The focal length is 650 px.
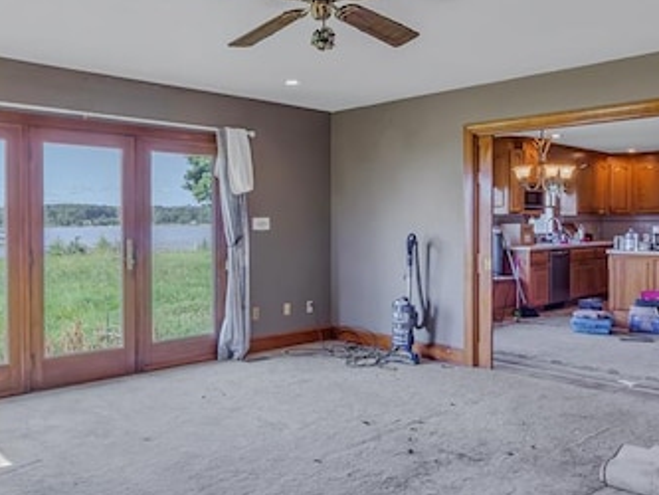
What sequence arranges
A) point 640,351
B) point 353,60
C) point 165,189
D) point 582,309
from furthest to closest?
point 582,309 → point 640,351 → point 165,189 → point 353,60

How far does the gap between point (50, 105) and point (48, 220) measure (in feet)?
2.93

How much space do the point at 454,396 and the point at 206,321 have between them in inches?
95.2

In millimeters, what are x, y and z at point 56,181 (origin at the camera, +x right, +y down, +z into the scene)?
(-2180, -527, 5045)

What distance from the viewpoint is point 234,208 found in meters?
6.07

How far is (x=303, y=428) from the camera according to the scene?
415cm

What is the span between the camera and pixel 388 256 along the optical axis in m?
6.65

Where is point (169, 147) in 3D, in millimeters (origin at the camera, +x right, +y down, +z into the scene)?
(-1445, -894, 5752)

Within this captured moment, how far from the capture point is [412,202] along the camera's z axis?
6.44m

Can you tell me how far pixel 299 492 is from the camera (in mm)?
3189

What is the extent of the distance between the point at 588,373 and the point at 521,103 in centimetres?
238

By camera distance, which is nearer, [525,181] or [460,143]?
[460,143]

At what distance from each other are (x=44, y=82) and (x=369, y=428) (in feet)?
11.5

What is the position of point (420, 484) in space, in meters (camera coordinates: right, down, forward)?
(0.45, 1.19, 3.31)

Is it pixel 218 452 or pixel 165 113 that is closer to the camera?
pixel 218 452

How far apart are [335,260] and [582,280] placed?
4.76 meters

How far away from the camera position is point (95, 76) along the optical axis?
518 cm

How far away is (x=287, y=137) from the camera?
6726mm

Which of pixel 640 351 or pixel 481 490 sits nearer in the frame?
pixel 481 490

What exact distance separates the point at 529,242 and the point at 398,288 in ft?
11.5

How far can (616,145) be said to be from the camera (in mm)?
10042

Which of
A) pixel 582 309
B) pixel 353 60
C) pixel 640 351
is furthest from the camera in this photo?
pixel 582 309

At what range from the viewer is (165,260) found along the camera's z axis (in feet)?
18.9
